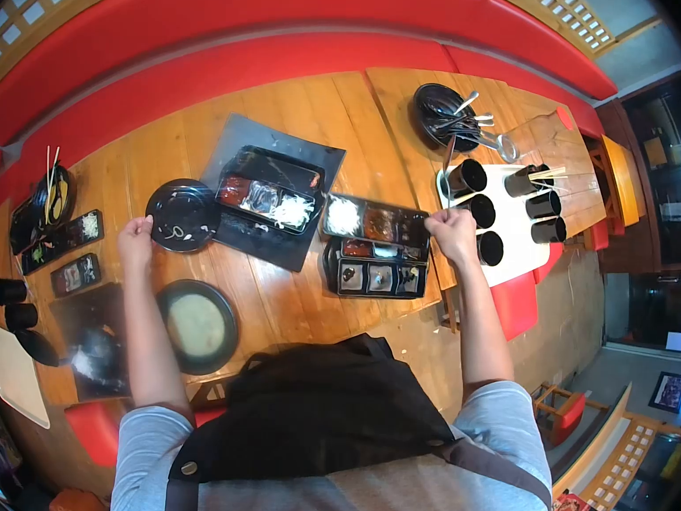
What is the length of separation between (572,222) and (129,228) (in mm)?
1274

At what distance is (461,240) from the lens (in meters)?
0.37

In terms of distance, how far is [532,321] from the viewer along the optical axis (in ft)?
3.26

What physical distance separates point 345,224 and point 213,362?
333 millimetres

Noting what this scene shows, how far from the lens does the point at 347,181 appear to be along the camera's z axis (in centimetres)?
55.6

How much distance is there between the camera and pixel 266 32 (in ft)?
2.31

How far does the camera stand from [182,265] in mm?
472

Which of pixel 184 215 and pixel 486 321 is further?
pixel 184 215

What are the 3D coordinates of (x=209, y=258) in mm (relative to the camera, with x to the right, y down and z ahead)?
(-253, 5, 483)

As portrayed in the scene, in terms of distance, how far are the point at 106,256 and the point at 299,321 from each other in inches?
18.02

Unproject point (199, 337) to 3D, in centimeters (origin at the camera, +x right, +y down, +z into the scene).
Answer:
(-24.5, 14.4, 41.1)

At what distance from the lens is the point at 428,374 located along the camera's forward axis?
1.33 meters

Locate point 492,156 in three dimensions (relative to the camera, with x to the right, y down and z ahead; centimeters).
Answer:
(44.1, -28.6, 65.3)

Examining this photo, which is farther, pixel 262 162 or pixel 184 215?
pixel 262 162

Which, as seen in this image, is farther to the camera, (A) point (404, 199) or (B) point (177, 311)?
(A) point (404, 199)

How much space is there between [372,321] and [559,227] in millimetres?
588

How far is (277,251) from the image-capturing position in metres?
0.47

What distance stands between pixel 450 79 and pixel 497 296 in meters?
0.84

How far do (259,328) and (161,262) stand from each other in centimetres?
24.7

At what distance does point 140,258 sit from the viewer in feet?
1.02

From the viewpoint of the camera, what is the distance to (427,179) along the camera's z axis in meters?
0.60
